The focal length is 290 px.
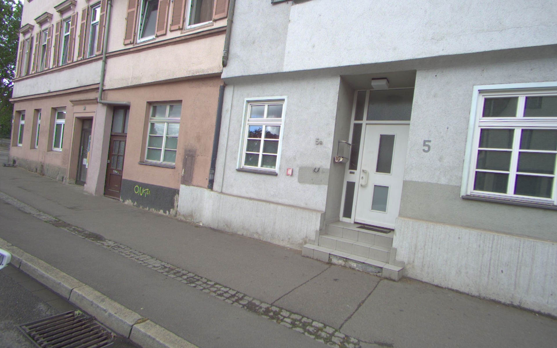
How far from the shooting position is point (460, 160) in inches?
178

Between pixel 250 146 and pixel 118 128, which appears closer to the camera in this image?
pixel 250 146

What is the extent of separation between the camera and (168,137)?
27.5ft

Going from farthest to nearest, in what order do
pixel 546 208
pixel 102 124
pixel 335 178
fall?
pixel 102 124 > pixel 335 178 > pixel 546 208

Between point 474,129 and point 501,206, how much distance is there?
1176 mm

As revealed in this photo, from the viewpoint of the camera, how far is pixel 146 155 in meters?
8.82

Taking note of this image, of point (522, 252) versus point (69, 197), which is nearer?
point (522, 252)

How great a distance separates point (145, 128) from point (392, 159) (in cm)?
717

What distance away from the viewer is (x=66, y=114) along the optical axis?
11.5m

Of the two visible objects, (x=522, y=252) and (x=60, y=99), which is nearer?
(x=522, y=252)

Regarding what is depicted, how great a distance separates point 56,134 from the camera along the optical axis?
1271 cm

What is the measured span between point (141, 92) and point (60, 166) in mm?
5816

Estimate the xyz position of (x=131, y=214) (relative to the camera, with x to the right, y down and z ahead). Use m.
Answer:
(-3.91, 0.83, 7.55)

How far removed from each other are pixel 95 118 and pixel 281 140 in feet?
25.2

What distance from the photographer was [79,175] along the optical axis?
11.3 metres

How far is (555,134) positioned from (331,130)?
329 cm

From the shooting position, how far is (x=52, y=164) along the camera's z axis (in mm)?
12155

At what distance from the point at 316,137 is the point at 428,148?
6.78 ft

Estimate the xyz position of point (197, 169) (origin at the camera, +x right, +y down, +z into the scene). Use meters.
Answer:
(-2.13, -0.30, 7.46)

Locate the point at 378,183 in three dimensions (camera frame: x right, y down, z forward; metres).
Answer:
(2.08, 0.03, 6.04)

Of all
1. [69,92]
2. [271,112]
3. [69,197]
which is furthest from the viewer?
[69,92]

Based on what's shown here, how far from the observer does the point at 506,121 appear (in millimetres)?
4270

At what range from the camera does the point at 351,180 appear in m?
6.32
